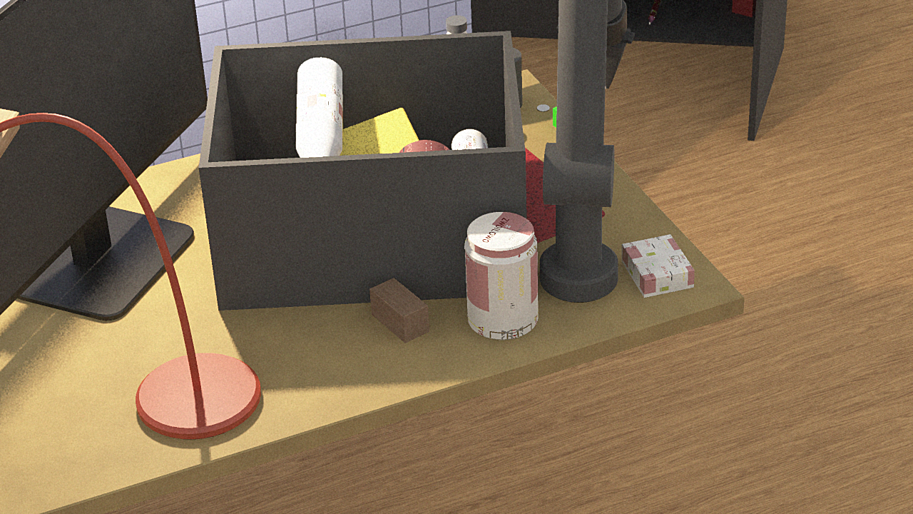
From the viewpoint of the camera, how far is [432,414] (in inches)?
128.93

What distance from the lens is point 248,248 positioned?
239.9cm

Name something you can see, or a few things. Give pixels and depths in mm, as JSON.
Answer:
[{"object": "monitor", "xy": [65, 173], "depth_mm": 2402}, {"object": "block", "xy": [399, 310], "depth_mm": 2372}]

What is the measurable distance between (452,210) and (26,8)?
571 millimetres

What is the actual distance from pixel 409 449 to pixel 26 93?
1.143 meters

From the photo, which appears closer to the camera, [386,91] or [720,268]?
[386,91]

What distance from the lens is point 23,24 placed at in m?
2.250

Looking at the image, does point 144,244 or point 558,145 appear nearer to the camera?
point 558,145

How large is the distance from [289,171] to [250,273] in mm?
163

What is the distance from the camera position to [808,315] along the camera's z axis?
3460 millimetres

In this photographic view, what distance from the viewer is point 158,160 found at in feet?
9.923

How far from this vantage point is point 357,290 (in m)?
2.444

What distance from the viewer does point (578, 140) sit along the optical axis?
2338mm

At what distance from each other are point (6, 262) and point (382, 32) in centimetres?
93.7

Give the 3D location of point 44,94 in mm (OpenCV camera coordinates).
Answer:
(-502, -198, 2322)

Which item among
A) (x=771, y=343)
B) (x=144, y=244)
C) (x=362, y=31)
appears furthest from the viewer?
(x=771, y=343)

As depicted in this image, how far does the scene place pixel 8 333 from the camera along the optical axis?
243.2 centimetres

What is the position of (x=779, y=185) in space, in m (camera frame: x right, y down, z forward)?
(0.646, -0.143, 3.803)
